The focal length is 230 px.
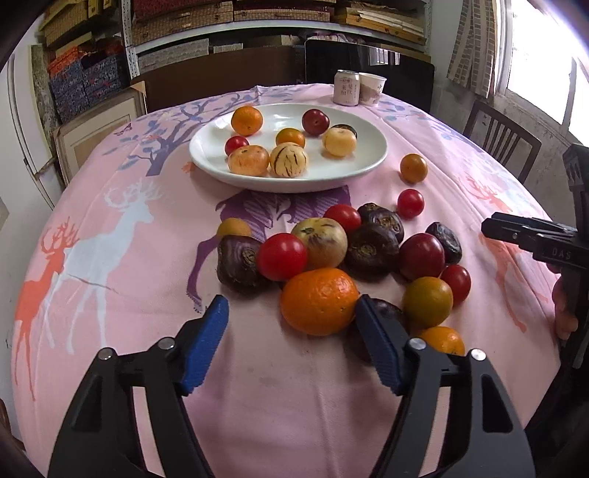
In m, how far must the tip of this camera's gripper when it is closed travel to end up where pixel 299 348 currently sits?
0.032

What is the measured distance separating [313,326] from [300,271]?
0.036m

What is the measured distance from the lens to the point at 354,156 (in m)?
0.268

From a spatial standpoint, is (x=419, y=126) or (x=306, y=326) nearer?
(x=306, y=326)

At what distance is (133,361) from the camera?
62mm

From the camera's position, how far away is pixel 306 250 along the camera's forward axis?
0.474ft

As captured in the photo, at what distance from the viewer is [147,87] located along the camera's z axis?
2.578ft

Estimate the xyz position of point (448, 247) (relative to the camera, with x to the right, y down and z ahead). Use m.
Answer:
(0.129, 0.004, 0.154)

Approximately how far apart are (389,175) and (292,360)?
0.784ft

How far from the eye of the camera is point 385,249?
5.90 inches

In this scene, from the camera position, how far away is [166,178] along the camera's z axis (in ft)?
0.837

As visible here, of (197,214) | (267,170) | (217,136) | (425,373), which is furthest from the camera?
(217,136)

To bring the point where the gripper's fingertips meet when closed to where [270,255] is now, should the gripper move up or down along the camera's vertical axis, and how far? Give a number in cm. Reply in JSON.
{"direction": "up", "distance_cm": 2.7}

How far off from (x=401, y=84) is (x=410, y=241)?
1499mm

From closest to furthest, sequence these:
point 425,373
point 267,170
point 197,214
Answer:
point 425,373 → point 197,214 → point 267,170

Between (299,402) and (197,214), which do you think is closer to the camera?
(299,402)

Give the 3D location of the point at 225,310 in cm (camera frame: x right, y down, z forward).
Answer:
(-3.4, 3.5, 11.0)

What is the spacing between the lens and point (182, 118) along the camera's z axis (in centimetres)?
41.9

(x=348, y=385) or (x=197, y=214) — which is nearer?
(x=348, y=385)

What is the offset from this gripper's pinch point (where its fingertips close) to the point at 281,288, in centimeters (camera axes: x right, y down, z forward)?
(-0.7, -0.1, 2.9)

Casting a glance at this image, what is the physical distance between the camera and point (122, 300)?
0.143 meters

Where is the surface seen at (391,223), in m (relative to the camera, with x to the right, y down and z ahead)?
(0.084, -0.016, 0.177)

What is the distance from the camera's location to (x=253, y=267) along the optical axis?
0.478 ft

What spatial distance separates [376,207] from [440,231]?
2.47 inches

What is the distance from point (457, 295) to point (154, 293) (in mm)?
232

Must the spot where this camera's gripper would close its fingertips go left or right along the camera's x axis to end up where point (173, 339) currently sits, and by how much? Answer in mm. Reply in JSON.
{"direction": "left", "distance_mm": 45}

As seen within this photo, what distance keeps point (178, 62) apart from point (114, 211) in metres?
1.101
